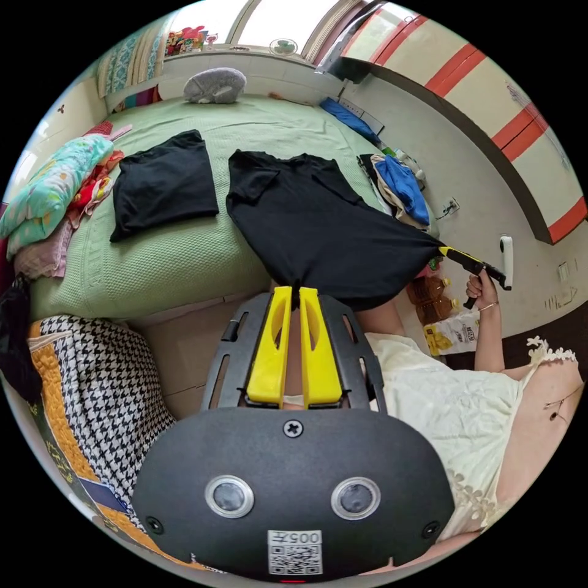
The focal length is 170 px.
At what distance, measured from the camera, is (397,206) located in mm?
661

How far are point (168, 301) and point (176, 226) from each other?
0.715 feet

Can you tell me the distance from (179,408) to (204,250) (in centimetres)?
85.0

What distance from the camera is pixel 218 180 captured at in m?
0.480

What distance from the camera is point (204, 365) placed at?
79.4cm

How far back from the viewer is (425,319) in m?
1.438

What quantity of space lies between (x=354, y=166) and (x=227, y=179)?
2.411 ft

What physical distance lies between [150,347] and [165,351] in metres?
0.092

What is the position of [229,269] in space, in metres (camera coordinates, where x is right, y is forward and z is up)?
(-0.194, 0.472, 0.080)

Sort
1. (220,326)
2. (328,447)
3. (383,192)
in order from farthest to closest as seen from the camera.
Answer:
(220,326), (383,192), (328,447)

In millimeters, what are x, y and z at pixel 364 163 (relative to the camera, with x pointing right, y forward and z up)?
(373, 728, 738)

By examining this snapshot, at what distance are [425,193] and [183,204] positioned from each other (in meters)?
1.843

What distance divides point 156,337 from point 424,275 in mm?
2051

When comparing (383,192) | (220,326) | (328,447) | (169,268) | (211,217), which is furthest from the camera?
(220,326)

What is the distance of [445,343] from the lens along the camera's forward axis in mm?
1266

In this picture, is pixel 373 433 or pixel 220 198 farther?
pixel 220 198

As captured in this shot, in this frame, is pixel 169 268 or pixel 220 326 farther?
pixel 220 326

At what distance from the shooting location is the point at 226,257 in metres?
0.457

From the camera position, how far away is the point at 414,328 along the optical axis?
1439 millimetres

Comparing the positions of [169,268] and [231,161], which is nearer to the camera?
[169,268]

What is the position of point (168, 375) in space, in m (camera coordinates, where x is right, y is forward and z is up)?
(-0.679, 0.703, -0.416)

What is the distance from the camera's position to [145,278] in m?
0.347

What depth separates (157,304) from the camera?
1.318 feet
